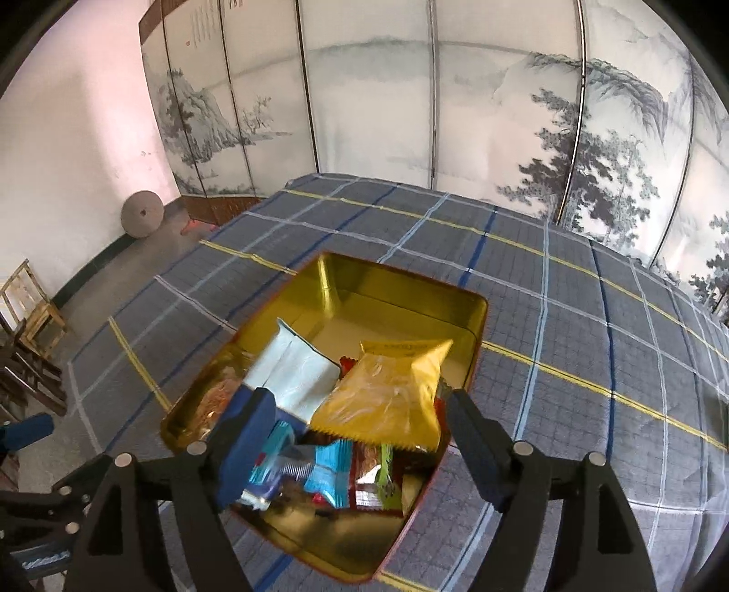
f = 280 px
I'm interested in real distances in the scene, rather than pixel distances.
A straight line from point [317, 440] to point [166, 198] would be 316.8 centimetres long.
The depth of point [166, 198] minus the depth of point [202, 303] comes out to 193.0 centimetres.
Taking depth into account, point [328, 473] and point [202, 303] are 27.8 centimetres apart.
In the comparison between point [317, 440] and point [236, 272], the closer to the camera is point [317, 440].
The estimated depth of point [328, 473] from the camera is 13.3 centimetres.
